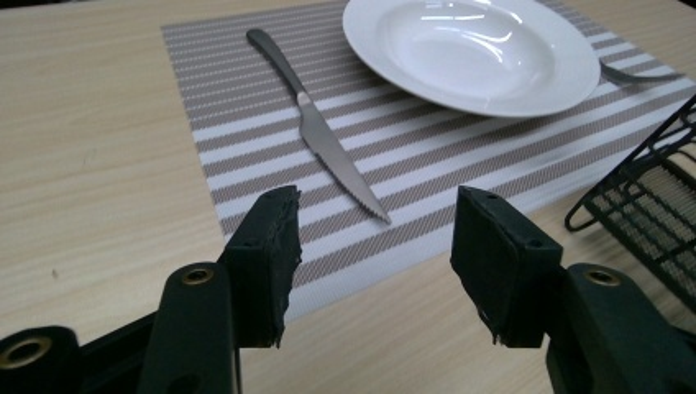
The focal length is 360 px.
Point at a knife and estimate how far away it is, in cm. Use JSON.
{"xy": [324, 140], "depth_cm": 25.0}
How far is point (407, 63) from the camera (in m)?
0.308
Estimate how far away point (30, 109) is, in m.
0.250
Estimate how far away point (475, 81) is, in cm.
30.4
